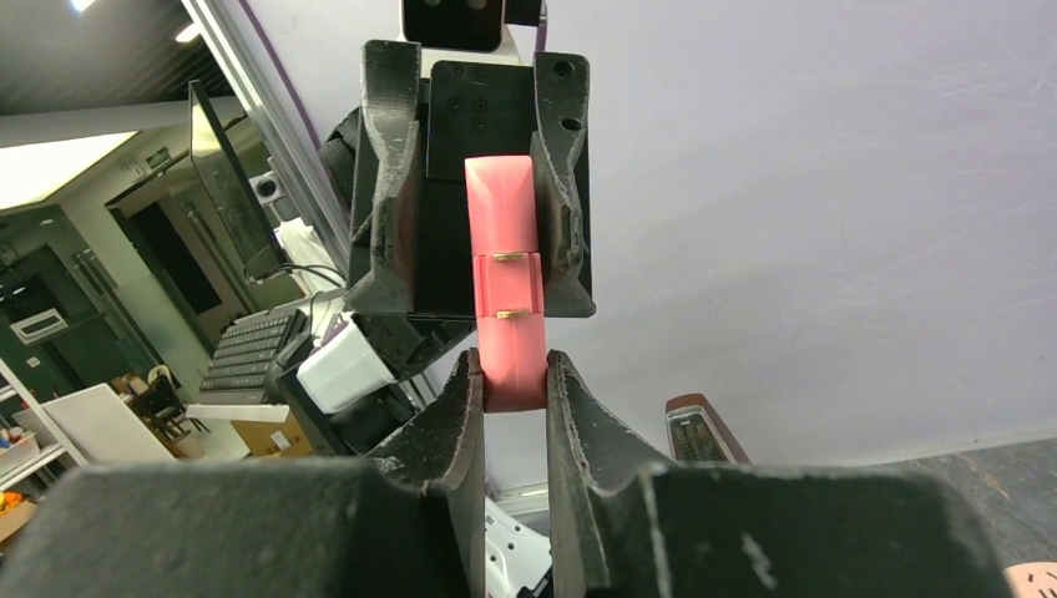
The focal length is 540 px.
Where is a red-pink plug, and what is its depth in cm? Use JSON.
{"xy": [500, 192], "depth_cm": 12.6}
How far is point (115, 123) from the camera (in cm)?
411.2
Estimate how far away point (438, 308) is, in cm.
19.4
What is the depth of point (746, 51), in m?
0.534
